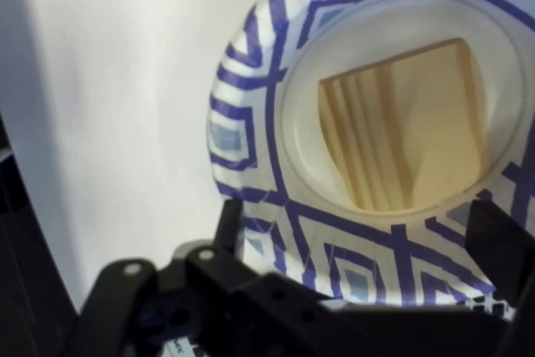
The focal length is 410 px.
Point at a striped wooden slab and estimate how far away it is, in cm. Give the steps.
Location: (402, 105)
Opposite edges: (331, 156), (484, 109)
Size in pixels = sqrt((484 - 331)**2 + (156 - 109)**2) = 160 px
Physical size ~ 6.3 cm
Distance = focal length * physical size / size in pixels = 410 * 6.3 / 160 = 16.1 cm
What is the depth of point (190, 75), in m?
0.170
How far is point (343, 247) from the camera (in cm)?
17.7
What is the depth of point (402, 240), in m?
0.180
